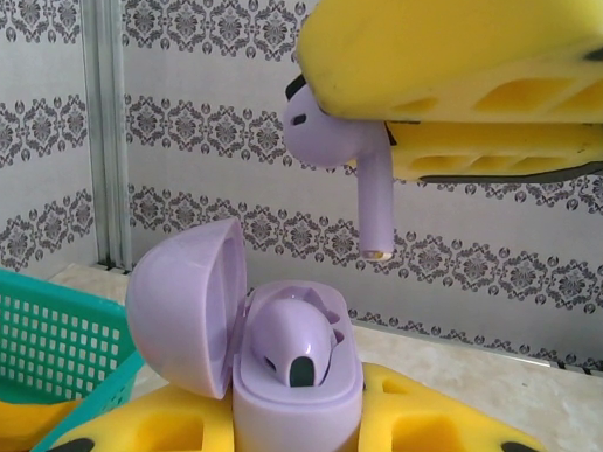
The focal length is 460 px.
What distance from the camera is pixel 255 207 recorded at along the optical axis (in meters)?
0.656

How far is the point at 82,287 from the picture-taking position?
1.970 ft

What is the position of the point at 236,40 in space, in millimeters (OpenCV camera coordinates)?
(-82, -236, 581)

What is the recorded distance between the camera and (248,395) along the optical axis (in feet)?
0.213

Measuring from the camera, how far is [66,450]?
2.43 inches

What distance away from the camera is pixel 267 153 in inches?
24.61

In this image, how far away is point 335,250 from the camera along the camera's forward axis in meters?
0.650

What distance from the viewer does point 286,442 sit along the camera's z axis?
6.5 centimetres

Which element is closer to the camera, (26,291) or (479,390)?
(26,291)

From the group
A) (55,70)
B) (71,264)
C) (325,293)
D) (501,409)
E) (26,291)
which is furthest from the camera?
(71,264)

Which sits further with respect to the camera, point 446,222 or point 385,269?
point 385,269

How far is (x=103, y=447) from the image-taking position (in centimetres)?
6.4

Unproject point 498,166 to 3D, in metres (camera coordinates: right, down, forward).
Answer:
(0.043, -0.013, 0.102)

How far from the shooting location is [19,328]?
409 mm

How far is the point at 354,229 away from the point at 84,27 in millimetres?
446

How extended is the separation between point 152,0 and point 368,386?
633mm

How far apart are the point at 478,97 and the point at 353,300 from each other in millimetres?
620

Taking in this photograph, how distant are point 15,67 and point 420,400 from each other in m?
0.584

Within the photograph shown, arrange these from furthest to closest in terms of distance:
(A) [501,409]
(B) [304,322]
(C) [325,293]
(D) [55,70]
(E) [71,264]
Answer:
(E) [71,264], (D) [55,70], (A) [501,409], (C) [325,293], (B) [304,322]

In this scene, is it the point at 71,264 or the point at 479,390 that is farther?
the point at 71,264

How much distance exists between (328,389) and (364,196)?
0.032 m

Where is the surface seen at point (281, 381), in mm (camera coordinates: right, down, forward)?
(-3, 23, 67)

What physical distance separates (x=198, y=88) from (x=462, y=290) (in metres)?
0.449
